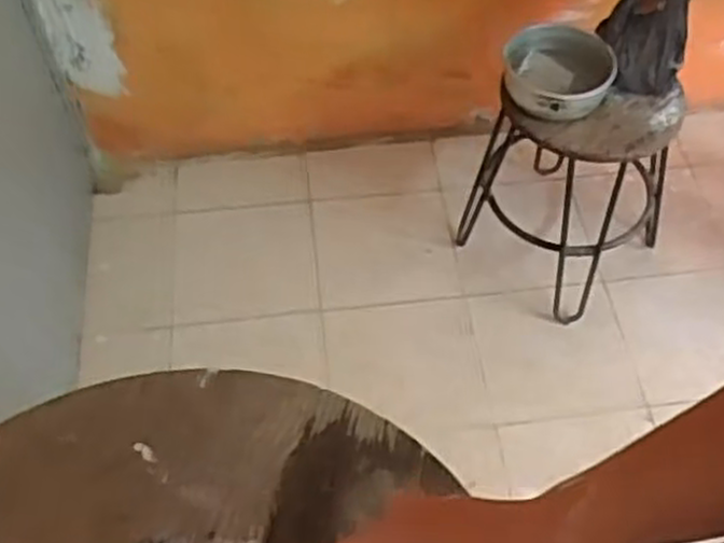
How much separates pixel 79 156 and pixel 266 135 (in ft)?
1.412

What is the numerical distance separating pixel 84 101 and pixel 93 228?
27.9cm

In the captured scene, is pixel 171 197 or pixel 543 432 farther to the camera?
pixel 171 197

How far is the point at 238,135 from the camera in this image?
2.061 metres

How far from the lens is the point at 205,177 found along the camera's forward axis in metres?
2.063

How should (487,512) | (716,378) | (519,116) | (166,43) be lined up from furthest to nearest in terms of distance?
(166,43) → (716,378) → (519,116) → (487,512)

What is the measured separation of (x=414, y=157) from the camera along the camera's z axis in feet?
6.790

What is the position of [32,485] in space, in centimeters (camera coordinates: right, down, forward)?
(-28.3, 18.4, 75.8)

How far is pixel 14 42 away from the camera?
5.626ft

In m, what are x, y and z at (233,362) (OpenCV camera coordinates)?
(-0.262, 0.186, 1.767)

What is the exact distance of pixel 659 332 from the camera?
1754 mm

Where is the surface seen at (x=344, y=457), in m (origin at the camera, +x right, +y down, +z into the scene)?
(-0.015, 0.167, 0.772)

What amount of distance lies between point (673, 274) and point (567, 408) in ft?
1.447

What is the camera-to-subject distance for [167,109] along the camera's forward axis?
6.439ft

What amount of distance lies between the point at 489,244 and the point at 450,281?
124 millimetres

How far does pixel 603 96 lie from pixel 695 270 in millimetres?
579

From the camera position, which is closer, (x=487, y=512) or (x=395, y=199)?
(x=487, y=512)

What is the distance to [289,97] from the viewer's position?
2.017 m

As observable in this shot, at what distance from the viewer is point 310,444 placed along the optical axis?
790mm

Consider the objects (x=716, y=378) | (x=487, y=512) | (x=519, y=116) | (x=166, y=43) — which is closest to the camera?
(x=487, y=512)

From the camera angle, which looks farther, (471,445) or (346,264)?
(346,264)

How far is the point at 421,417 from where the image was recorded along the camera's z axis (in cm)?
163.7

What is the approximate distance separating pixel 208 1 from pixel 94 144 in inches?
16.57
